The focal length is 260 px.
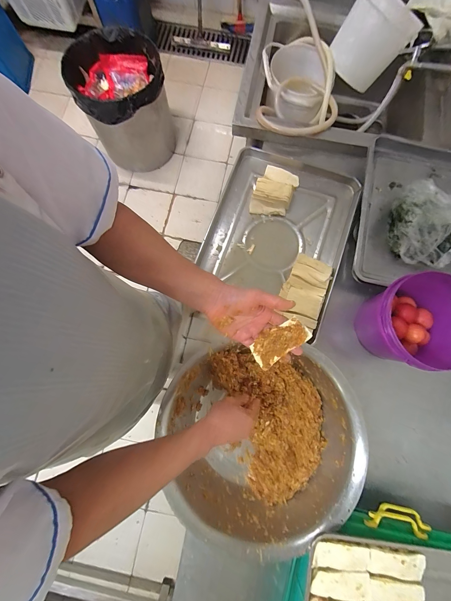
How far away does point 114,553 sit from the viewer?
127.9 cm

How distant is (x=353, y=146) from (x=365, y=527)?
105.2 centimetres

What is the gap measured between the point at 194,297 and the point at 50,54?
2186mm

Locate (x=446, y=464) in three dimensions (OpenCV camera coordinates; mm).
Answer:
(594, 439, 677)

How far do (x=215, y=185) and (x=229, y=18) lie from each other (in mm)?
1068

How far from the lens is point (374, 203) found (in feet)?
2.663

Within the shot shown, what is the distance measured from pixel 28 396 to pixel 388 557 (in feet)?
2.365

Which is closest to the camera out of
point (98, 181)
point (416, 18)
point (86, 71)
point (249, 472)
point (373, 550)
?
point (98, 181)

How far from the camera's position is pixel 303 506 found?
2.001ft

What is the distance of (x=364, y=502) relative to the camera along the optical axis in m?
0.663

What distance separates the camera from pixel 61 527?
0.960 feet

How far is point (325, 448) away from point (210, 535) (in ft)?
1.092

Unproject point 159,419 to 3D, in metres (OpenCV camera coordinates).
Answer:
(-0.149, 0.269, 0.576)

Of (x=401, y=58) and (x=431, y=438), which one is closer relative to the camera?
(x=431, y=438)

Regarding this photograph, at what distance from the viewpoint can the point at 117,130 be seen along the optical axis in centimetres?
135.0

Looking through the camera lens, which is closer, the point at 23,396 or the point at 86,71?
the point at 23,396

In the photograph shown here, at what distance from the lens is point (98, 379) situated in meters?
0.382

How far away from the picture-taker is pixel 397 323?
66.2 cm

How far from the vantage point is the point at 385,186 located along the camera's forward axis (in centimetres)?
80.5

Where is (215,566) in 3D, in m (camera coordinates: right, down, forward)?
(-0.026, 0.694, 0.658)

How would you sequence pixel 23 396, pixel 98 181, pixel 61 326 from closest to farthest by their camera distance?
pixel 23 396 → pixel 61 326 → pixel 98 181

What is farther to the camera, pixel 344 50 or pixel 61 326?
pixel 344 50

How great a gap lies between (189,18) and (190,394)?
2.284 metres
